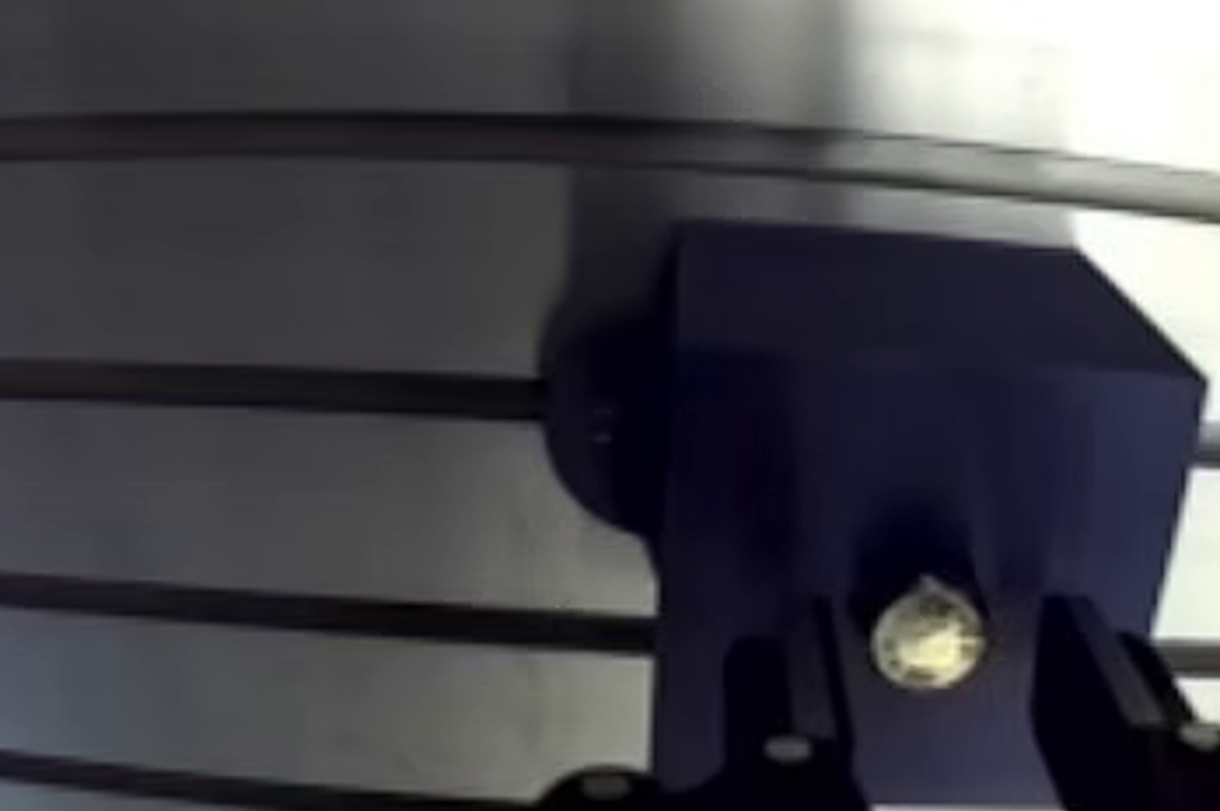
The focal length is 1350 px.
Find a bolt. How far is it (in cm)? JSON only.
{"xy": [928, 641], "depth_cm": 18.1}
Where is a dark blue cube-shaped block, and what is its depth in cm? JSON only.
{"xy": [935, 403], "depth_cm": 17.7}
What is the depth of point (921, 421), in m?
0.18
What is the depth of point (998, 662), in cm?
19.0
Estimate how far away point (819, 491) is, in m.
0.18
